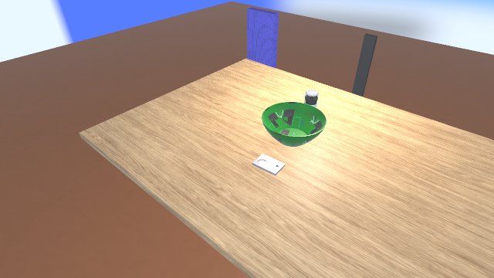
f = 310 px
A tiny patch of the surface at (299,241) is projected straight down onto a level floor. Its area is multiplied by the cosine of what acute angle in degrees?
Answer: approximately 0°
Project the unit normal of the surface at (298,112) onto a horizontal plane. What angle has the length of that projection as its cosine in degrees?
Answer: approximately 32°
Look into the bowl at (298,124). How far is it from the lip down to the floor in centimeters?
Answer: approximately 9.0 cm
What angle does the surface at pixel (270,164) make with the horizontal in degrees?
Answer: approximately 1°
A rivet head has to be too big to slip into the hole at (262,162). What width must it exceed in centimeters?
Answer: approximately 3.2 cm
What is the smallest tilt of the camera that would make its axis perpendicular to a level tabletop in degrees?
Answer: approximately 54°
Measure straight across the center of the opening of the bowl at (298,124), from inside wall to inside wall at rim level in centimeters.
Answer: approximately 24.1 cm
